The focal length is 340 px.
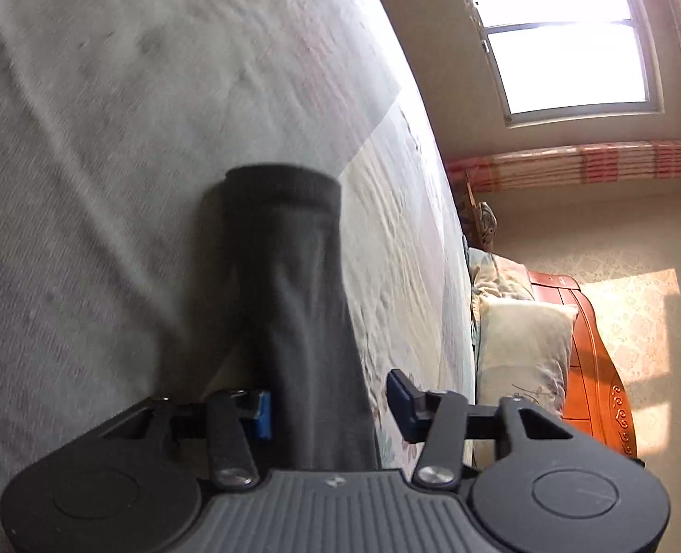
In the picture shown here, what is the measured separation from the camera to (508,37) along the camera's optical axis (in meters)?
1.666

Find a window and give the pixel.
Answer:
(569, 54)

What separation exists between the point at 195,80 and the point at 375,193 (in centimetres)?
20.6

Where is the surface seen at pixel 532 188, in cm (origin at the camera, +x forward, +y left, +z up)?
(216.0, -139.2, 65.5)

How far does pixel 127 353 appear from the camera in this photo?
7.7cm

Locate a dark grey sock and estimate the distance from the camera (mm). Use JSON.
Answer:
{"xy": [292, 284], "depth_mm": 126}

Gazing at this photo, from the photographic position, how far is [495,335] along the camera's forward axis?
1094mm

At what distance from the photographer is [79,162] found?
68 mm

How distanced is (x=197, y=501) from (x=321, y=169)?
18.8 cm

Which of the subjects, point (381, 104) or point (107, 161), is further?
point (381, 104)

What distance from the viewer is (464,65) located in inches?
71.17

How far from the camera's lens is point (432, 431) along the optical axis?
76 millimetres

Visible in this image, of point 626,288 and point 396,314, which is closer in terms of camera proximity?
point 396,314

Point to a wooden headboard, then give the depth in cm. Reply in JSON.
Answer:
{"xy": [596, 379], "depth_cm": 111.4}

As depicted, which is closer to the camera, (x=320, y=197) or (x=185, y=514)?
(x=185, y=514)

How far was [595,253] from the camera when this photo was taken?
1732mm

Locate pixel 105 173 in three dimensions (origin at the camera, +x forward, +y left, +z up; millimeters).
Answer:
(76, 65, 30)

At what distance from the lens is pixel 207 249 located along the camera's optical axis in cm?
11.1

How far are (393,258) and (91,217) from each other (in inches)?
10.60

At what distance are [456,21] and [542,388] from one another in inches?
82.37
